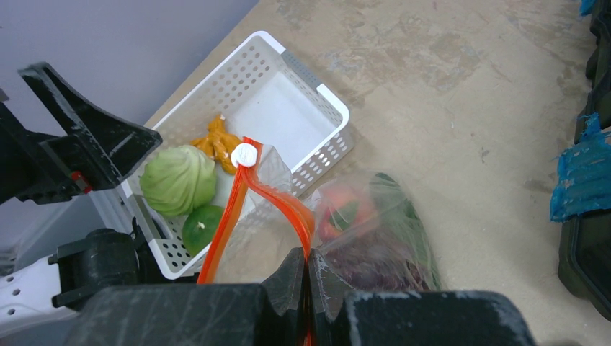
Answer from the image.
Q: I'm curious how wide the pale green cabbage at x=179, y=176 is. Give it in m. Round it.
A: 0.09 m.
